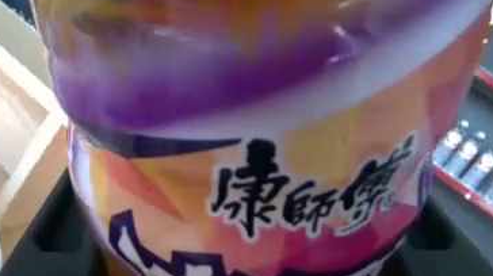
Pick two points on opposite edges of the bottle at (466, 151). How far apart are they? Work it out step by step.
True span ≈ 19.6 cm
Opposite edges: (449, 174), (482, 133)
Span in the image = √((482 - 449)² + (174 - 133)²) = 53 px
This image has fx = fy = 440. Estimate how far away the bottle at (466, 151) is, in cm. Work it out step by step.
Distance from the camera = focal length × true span / span in the image = 440 × 19.6 / 53 = 162.7 cm
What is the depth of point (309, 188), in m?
0.062
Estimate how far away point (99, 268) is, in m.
0.081
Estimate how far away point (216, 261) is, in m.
0.070
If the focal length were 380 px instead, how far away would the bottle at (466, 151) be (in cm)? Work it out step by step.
Distance from the camera = focal length × true span / span in the image = 380 × 19.6 / 53 = 140.5 cm
